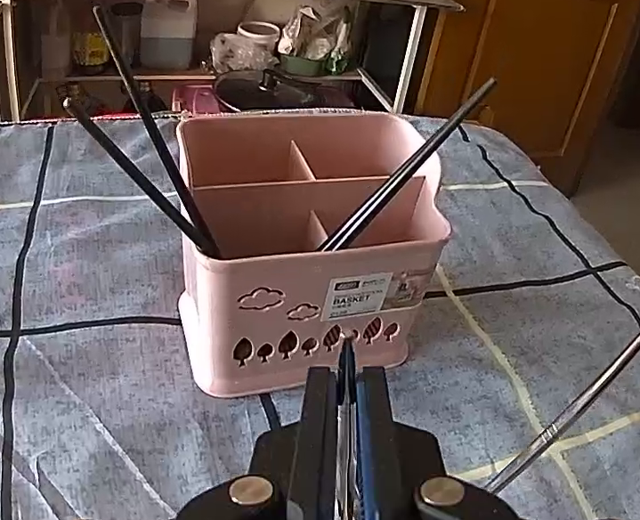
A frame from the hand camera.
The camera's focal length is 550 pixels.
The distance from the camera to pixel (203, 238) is 26 cm.
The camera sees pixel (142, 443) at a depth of 29 cm.
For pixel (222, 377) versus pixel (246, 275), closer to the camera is pixel (246, 275).
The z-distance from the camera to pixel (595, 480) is 31 cm.
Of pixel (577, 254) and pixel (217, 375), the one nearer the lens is pixel (217, 375).
